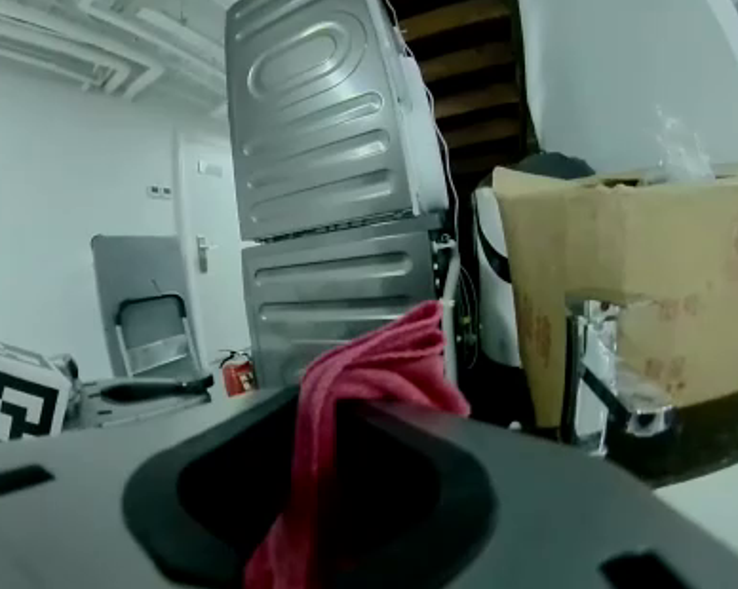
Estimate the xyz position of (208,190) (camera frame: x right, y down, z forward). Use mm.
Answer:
(-1395, -892, 2150)

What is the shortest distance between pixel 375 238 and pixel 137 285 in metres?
1.628

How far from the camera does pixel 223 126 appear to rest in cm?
226.4

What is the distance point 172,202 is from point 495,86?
2.458 metres

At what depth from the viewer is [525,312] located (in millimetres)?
551

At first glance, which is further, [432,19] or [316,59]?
[432,19]

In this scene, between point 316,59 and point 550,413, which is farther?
point 316,59

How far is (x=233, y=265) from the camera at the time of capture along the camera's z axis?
2442 mm

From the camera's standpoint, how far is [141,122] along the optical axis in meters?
1.495

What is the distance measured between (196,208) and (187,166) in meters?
0.371

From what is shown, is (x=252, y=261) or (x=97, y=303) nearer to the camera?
(x=252, y=261)

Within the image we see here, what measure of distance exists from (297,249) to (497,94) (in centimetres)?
173.5

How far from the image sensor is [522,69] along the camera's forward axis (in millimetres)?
1290

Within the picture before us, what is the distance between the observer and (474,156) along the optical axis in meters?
2.052

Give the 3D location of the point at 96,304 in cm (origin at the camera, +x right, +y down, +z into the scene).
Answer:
(-165.4, 12.3, 130.8)

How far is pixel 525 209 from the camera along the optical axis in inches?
17.95

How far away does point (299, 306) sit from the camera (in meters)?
0.690
